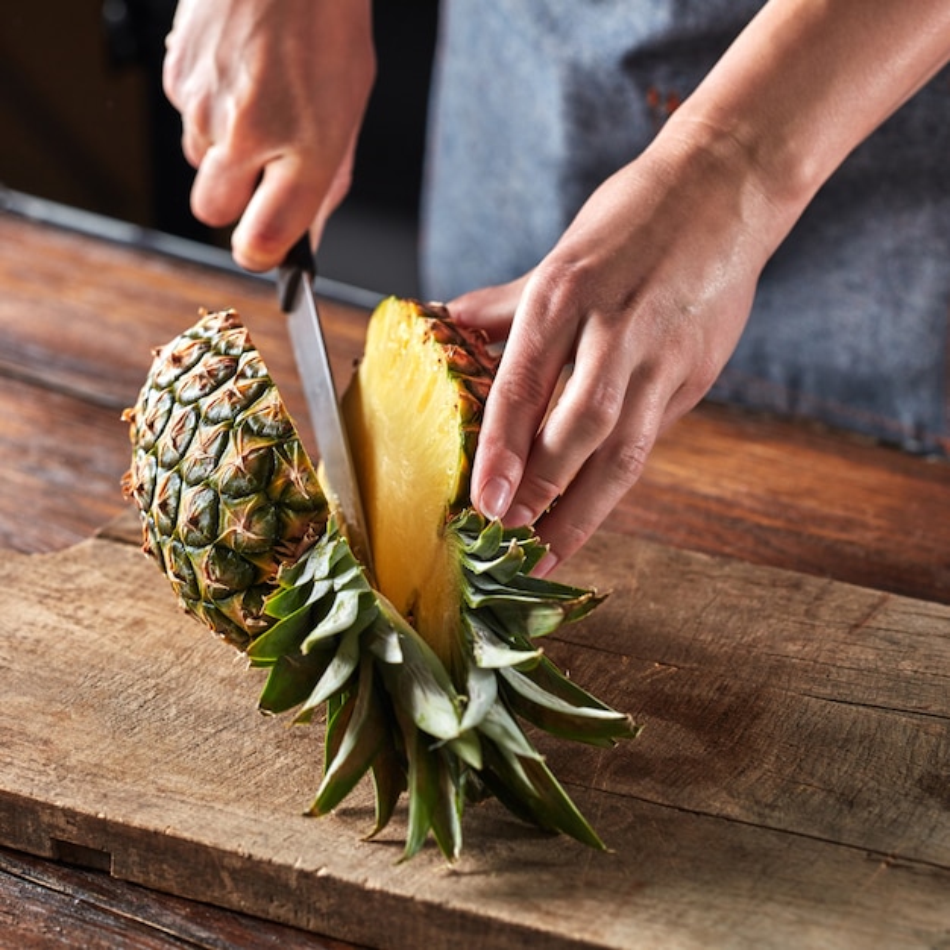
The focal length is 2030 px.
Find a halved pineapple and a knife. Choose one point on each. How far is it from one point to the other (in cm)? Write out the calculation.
Halved pineapple: at (320, 604), depth: about 64.4 cm
Knife: at (320, 392), depth: about 77.7 cm
Gap in the image plane: about 7.3 cm
Depth gap = 77.7 - 64.4 = 13.3 cm
Straight-line distance = sqrt(gap in the image plane^2 + depth gap^2) = sqrt(7.3^2 + 13.3^2) = 15.2 cm
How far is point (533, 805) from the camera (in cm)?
62.4
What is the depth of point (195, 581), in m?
0.69
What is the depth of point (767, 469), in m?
0.88
